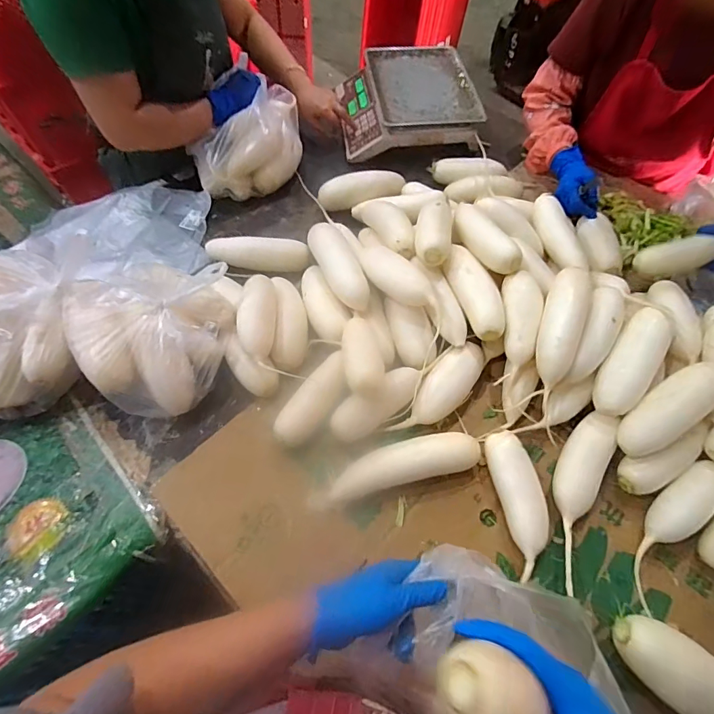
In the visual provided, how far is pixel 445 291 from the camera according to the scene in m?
0.698

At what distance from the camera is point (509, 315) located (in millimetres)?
666

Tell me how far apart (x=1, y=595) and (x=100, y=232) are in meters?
0.644

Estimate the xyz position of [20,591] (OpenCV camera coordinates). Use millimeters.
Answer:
(-429, 300, 546)

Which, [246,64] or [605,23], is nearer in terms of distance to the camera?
[605,23]

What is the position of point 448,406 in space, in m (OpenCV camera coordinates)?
(0.143, 0.078, 0.670)

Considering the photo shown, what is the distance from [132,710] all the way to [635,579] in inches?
23.28

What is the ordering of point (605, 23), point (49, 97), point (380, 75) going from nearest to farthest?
point (605, 23) → point (380, 75) → point (49, 97)

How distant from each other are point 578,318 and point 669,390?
15.0 cm

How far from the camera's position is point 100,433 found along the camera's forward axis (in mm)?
653

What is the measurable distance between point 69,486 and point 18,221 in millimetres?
609

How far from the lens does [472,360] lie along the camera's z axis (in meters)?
0.684

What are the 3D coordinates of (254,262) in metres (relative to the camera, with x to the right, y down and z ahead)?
(-0.202, -0.187, 0.842)

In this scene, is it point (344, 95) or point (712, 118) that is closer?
point (712, 118)

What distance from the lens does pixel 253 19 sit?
952 mm

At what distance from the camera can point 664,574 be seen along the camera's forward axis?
1.864 feet

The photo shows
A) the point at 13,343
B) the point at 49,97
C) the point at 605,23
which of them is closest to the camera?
the point at 13,343

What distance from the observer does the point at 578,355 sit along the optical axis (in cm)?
61.6

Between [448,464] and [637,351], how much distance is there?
12.45 inches

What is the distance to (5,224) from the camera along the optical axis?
0.874 metres

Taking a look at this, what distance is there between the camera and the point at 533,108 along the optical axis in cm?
95.4

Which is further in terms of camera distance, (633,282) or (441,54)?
(441,54)

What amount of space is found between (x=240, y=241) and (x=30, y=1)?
0.473 meters
